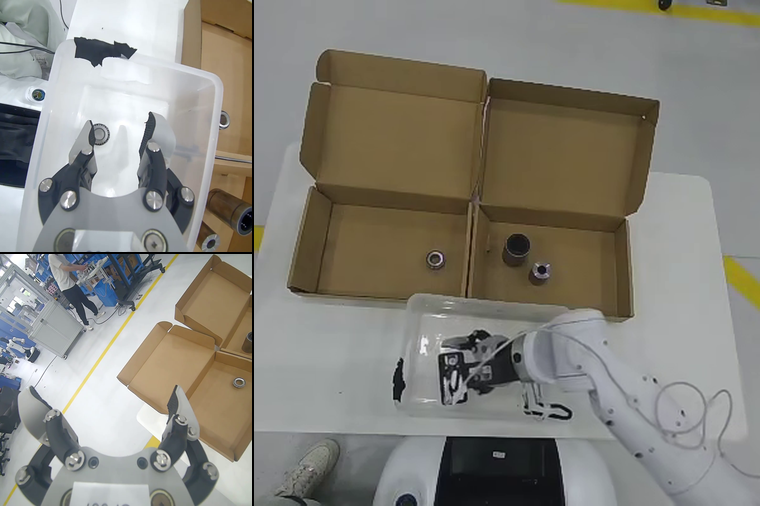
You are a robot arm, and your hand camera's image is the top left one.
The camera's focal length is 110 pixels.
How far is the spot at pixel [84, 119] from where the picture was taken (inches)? 8.0 inches
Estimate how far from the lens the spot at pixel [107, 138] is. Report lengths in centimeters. 19.6 centimeters
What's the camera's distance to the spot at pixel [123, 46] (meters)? 0.112 meters
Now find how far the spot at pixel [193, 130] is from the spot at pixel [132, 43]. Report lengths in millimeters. 199 millimeters
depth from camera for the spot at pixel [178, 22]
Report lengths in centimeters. 23.6 centimeters
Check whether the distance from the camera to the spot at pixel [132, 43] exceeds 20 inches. no
